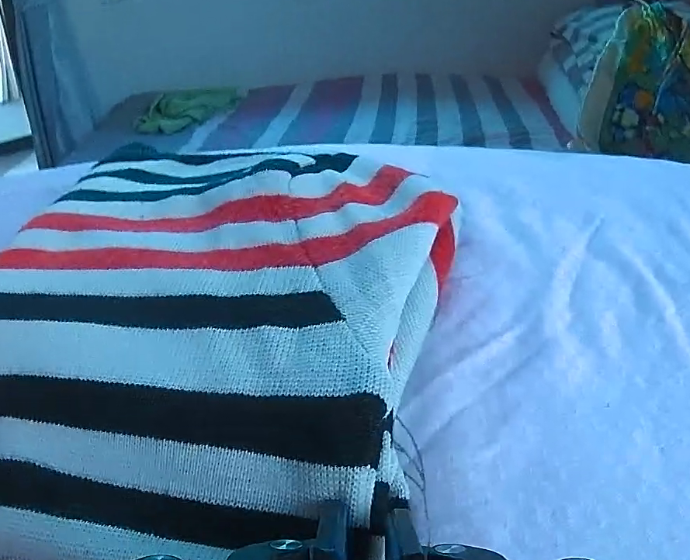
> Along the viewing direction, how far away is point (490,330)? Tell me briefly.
I'd say 0.267 m.
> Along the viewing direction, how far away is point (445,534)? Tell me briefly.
I'd say 0.175 m.
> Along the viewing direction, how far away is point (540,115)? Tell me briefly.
I'd say 1.392 m.
